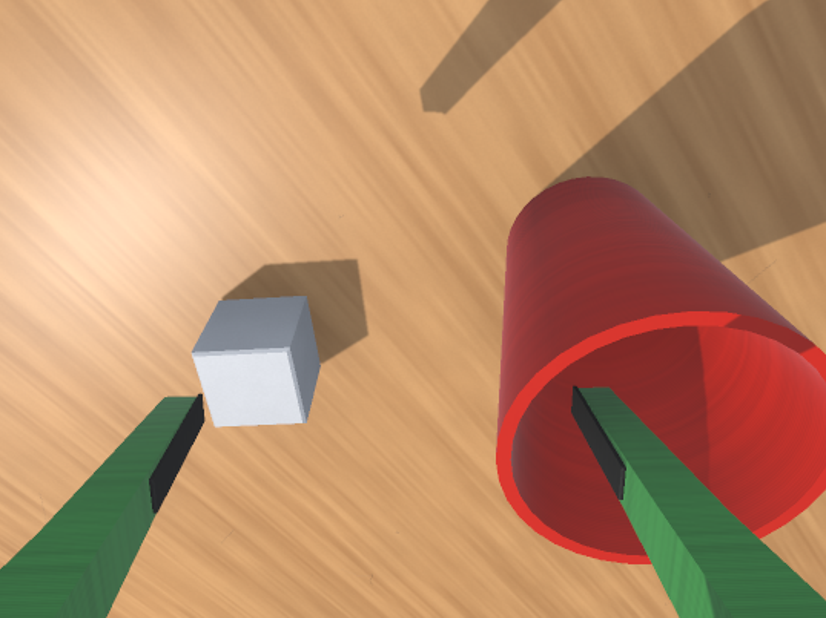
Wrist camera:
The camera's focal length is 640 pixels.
The gap from the gripper tips to the cup is around eighty-five millimetres.
Aiming the tool tip at pixel <687, 55> without moving forward requires eighty millimetres to the right and seventy millimetres up.
The cube is located sixty-nine millimetres from the end effector's fingertips.
Compared with the fingertips, pixel <409, 402> sits off to the side by seven millimetres to the right.
Only counting the approach direction, pixel <687, 55> is forward of the fingertip plane by fifty-six millimetres.
